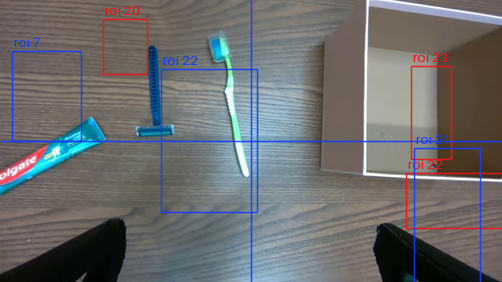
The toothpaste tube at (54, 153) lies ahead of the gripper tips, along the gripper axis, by 18.3 centimetres.
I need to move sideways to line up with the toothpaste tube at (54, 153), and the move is 22.6 centimetres to the left.
